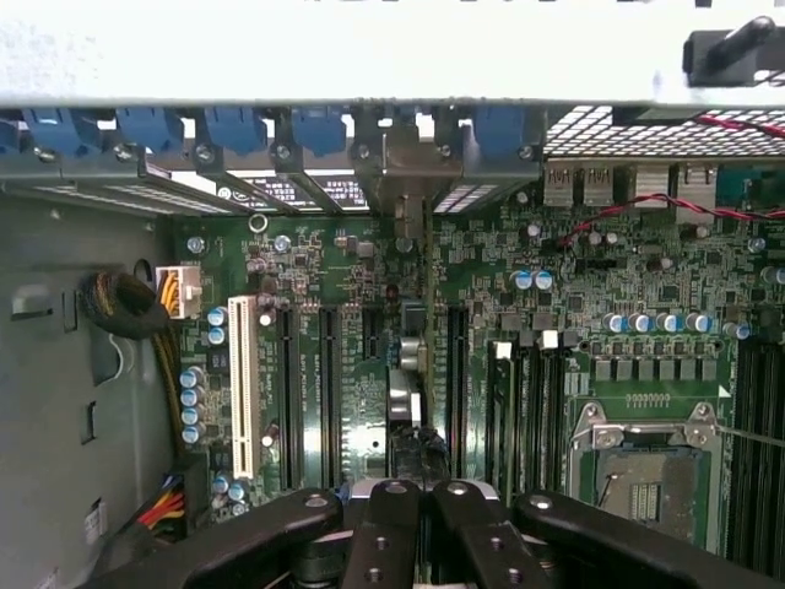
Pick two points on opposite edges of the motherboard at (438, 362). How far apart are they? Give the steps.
Actual size ≈ 27.4 cm
Edge pixels: (183, 346), (737, 381)
Apparent size = √((737 − 183)² + (381 − 346)²) = 555 px
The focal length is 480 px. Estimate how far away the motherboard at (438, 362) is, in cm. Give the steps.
Distance from the camera = focal length × actual size / apparent size = 480 × 27.4 / 555 = 23.7 cm
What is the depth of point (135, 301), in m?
0.197
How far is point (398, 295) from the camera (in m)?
0.233
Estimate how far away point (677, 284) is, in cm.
23.3
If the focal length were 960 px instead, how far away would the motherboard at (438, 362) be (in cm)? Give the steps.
Distance from the camera = focal length × actual size / apparent size = 960 × 27.4 / 555 = 47.4 cm
